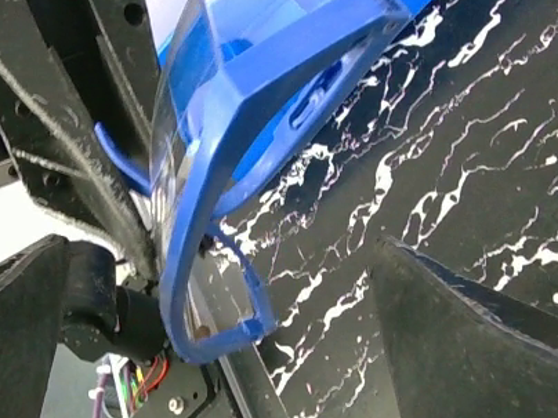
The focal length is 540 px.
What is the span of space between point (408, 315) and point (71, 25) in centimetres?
14.0

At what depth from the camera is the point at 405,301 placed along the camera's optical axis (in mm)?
123

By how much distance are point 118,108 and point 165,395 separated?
378 millimetres

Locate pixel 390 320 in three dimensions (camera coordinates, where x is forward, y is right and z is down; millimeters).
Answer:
(135, 27, 27)

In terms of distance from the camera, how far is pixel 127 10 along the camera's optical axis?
0.175 meters

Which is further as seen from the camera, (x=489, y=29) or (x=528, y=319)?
(x=489, y=29)

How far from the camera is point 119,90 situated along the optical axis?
170mm

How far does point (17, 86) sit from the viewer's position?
15.5 centimetres

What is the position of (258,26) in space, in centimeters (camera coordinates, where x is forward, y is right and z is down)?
(9.8, -0.4, -3.4)

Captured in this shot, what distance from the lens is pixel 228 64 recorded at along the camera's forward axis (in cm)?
8.9

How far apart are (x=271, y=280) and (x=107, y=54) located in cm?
33.4

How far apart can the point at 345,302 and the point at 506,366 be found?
34.2 cm

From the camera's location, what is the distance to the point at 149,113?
0.168 metres

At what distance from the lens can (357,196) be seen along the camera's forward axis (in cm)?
45.4

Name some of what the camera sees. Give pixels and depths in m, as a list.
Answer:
- goggles (256,51): 0.090 m

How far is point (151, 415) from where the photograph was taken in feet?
1.643

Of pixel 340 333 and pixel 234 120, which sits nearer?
pixel 234 120

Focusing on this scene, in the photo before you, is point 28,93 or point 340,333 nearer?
point 28,93
